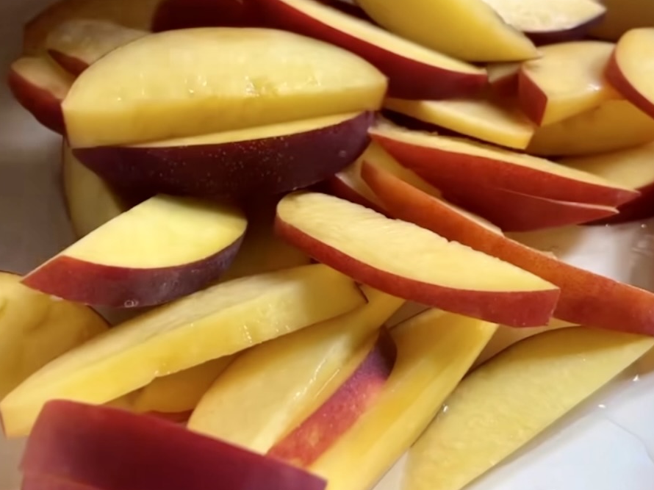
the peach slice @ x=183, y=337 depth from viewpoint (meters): 0.262
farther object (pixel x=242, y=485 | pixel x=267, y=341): pixel x=267, y=341
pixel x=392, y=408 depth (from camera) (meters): 0.269
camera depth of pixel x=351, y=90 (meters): 0.307
